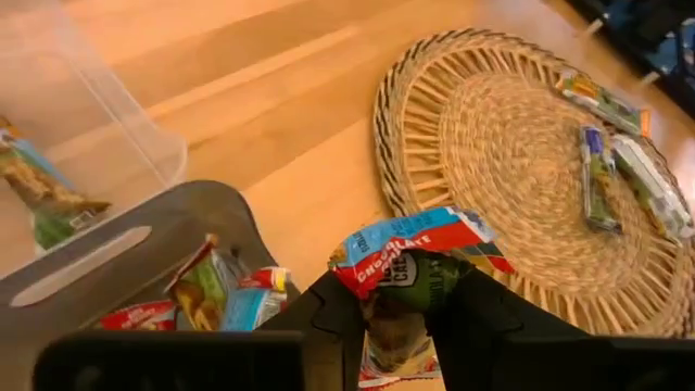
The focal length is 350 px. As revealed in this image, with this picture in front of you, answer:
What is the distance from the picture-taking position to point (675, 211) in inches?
14.35

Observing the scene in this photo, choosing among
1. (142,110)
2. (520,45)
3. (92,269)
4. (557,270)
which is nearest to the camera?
(92,269)

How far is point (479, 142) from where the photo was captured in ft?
1.173

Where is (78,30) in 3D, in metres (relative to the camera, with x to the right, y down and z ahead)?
(-0.213, -0.132, 0.272)

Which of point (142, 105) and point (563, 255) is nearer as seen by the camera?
point (142, 105)

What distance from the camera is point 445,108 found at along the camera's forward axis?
36.6 cm

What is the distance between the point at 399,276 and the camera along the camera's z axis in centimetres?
7.6

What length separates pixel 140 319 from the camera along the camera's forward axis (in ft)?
0.640

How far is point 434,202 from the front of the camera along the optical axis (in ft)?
1.034

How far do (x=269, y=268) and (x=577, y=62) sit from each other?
0.524m

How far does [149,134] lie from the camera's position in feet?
0.845

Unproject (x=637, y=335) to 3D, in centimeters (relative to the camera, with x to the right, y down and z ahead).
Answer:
(25.9, 12.3, 31.4)

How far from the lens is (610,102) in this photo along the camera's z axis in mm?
431

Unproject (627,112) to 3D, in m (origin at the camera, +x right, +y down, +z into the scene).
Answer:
(0.345, -0.108, 0.434)

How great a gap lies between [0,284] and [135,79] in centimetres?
19.4

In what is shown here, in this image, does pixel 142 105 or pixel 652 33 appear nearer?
pixel 142 105

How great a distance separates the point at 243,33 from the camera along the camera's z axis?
1.083 feet

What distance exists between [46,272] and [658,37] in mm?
710

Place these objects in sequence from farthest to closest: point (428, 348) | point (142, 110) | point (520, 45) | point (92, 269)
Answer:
point (520, 45)
point (142, 110)
point (92, 269)
point (428, 348)

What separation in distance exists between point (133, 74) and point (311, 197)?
169 mm

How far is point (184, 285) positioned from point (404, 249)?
177 millimetres

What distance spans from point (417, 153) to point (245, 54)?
0.183 metres

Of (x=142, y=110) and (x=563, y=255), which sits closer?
(x=142, y=110)
